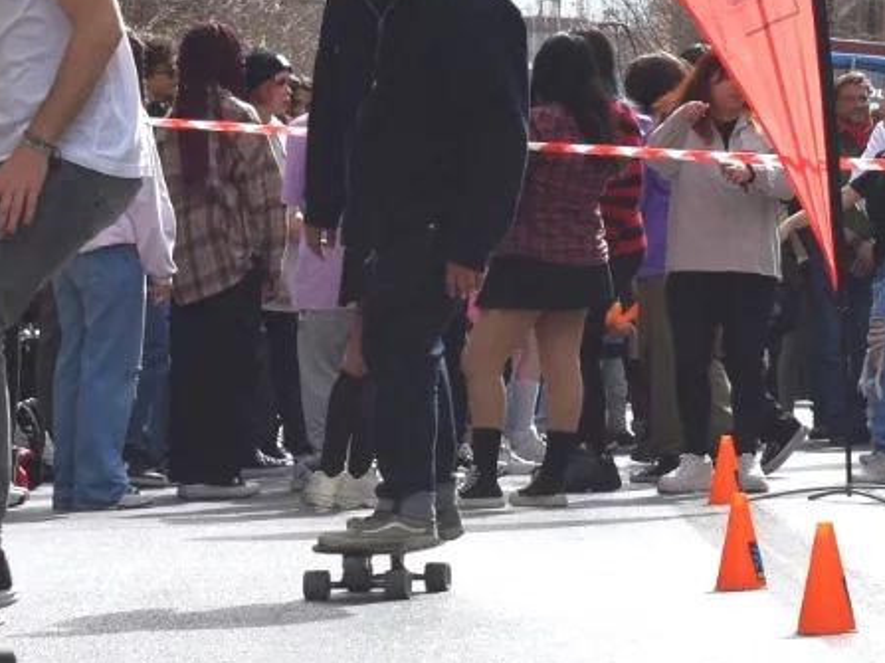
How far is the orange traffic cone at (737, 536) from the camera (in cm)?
1214.1
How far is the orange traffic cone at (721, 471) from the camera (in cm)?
1588.3
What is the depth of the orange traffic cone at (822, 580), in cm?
1060.9
